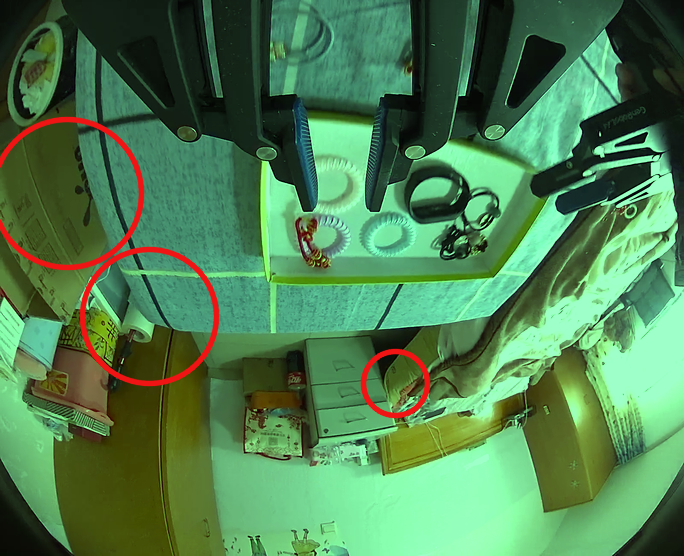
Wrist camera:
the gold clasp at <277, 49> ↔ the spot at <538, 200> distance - 28.2 cm
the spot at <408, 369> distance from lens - 113.0 cm
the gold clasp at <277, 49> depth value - 11.4 cm
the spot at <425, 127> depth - 6.6 cm
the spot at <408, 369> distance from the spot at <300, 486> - 100.1 cm
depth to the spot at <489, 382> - 92.4 cm
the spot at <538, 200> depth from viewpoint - 22.4 cm
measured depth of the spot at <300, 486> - 116.4 cm
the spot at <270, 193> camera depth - 20.2 cm
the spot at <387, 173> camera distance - 9.0 cm
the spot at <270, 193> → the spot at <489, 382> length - 113.2 cm
